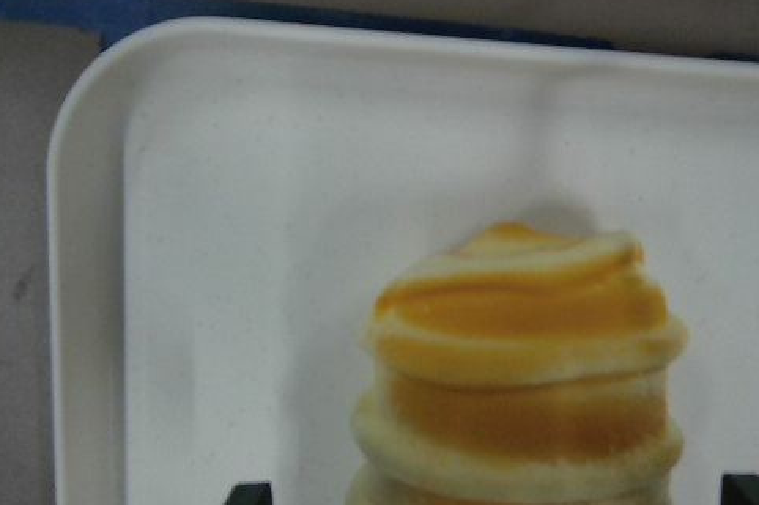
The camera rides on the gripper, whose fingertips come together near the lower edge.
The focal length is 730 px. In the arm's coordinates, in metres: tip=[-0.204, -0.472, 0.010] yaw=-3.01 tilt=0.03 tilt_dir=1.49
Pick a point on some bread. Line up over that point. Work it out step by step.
Bread: pixel (514, 389)
Spot straight below the gripper: (491, 493)
Gap right in the image ~ 0.003 m
Gap up in the image ~ 0.033 m
Image right, in the arm's axes = (cos(yaw), sin(yaw)) = (cos(-3.01), sin(-3.01)) = (-0.991, -0.131)
Image up, in the arm's axes = (-sin(yaw), cos(yaw)) = (0.131, -0.991)
Move = gap right * image right + gap up * image up = 0.003 * (-0.991, -0.131) + 0.033 * (0.131, -0.991) = (0.001, -0.033) m
Goal = tip + move = (-0.204, -0.472) + (0.001, -0.033) = (-0.203, -0.505) m
Distance to move = sqrt(0.001**2 + (-0.033)**2) = 0.033 m
Lined up before moving (within 0.02 m)? 0.033 >= 0.02, so no
